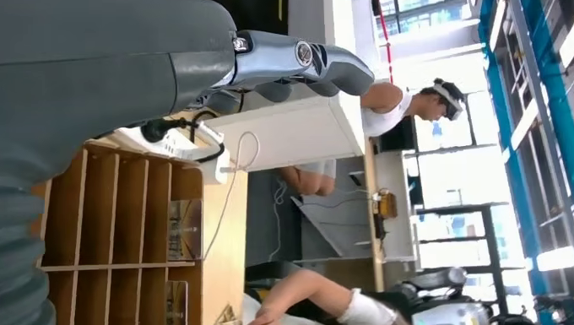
The depth of pixel <215, 163> is 19.5 inches.
Weighing pixel <57, 214> against pixel <177, 195> for camera distance, the nearer is pixel <57, 214>.
By my estimate, pixel <75, 189> is 11.6 inches from the camera.
